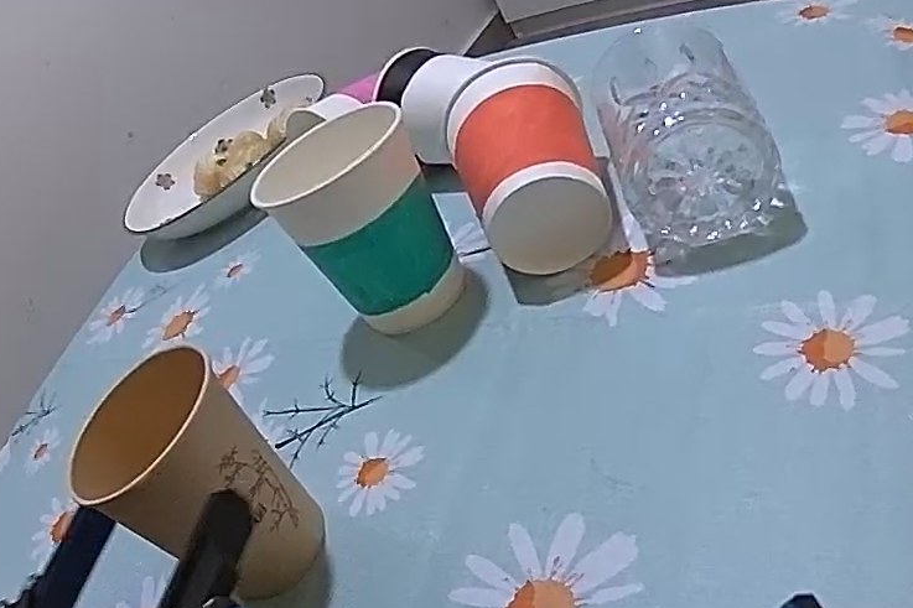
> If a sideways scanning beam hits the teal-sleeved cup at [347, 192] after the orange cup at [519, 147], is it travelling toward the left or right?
Left.
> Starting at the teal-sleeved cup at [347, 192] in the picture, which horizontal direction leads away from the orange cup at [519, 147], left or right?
Left.
